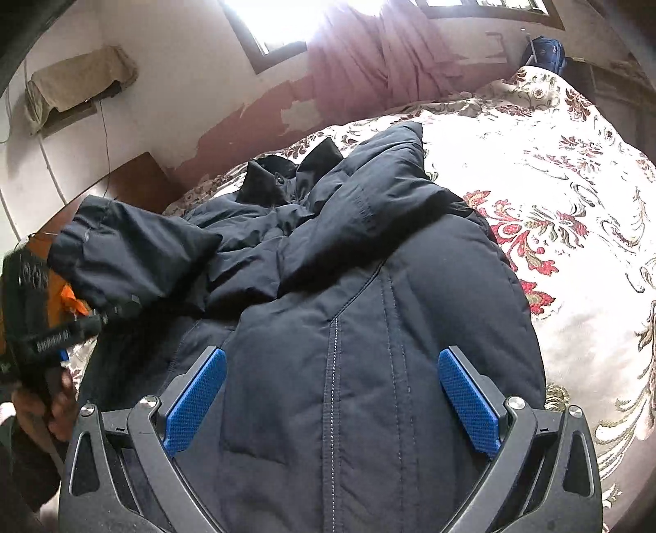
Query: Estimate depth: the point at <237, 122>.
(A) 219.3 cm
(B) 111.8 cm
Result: (B) 111.8 cm
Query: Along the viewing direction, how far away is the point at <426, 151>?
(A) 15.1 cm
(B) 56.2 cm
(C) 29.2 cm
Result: (C) 29.2 cm
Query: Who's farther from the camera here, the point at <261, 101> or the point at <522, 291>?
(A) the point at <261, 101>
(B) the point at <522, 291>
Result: (A) the point at <261, 101>
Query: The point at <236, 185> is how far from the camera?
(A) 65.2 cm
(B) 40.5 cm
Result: (A) 65.2 cm
